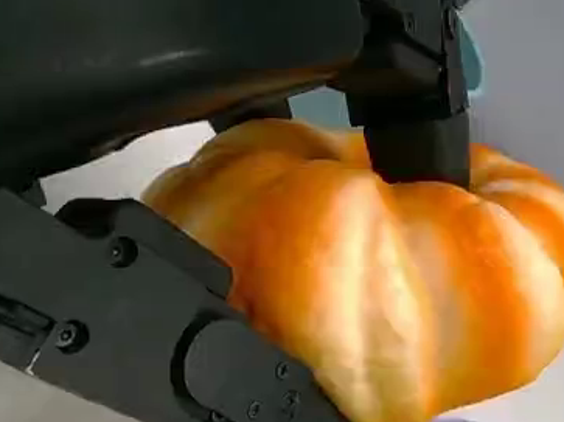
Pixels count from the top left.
[request] So how far away from us is point <109, 176> in this picture (millimetres)? Answer in JSON.
[reply] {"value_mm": 250}
[request] the depth at point <497, 48> (millimetres)? Answer in JSON.
[reply] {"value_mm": 361}
[request] For this image, determine the depth of point <560, 110>. (Unit: millimetres) Answer in JSON.
[reply] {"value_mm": 366}
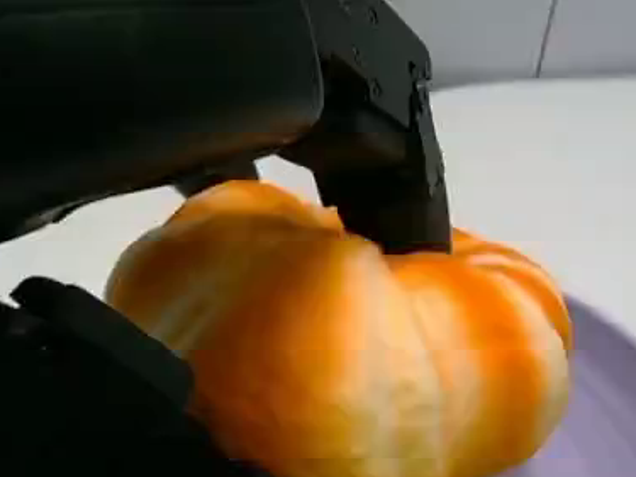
[request] So how far away from us is point <619, 218> in this picture (millimetres)? Answer in JSON.
[reply] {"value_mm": 310}
[request] the depth at point <61, 236> (millimetres)? Answer in JSON.
[reply] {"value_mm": 315}
[request] For this image, determine the depth of point <572, 199>. (Unit: millimetres) Answer in JSON.
[reply] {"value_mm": 323}
